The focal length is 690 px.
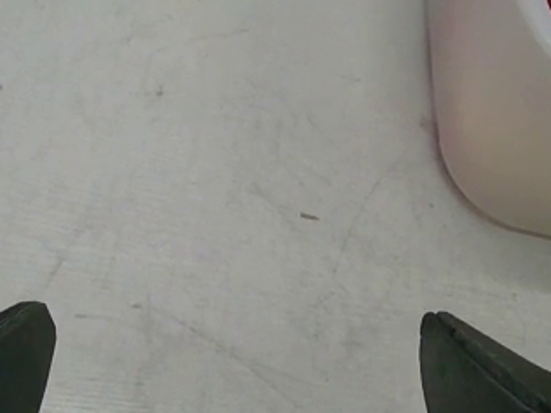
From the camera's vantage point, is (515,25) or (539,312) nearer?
(515,25)

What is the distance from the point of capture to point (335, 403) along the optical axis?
0.376m

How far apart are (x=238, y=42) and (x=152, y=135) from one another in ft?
0.334

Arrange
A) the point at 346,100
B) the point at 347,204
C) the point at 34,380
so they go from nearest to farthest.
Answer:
the point at 34,380 → the point at 347,204 → the point at 346,100

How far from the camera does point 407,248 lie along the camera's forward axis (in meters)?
0.440

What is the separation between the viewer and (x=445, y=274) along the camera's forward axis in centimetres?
44.0

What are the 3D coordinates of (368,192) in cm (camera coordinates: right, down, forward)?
(6.1, -0.9, 45.2)

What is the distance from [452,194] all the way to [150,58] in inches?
8.72

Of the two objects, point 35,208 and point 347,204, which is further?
point 347,204

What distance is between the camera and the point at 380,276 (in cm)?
42.4

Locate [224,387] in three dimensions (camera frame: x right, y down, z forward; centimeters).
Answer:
(-2.8, 9.7, 36.1)

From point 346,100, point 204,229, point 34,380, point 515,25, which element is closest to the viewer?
point 34,380

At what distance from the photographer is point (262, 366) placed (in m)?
0.374

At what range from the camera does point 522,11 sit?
1.164 ft

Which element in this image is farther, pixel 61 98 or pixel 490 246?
pixel 490 246

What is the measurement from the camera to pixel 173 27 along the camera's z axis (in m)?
0.468

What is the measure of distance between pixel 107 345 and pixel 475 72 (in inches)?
10.62

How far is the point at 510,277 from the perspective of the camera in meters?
0.454

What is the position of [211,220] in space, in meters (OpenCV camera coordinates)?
(-0.038, 0.009, 0.407)

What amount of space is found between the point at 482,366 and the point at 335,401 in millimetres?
280

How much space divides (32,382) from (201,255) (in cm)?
25.8

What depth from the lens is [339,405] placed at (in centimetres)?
37.6

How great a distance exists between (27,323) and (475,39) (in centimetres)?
36.1
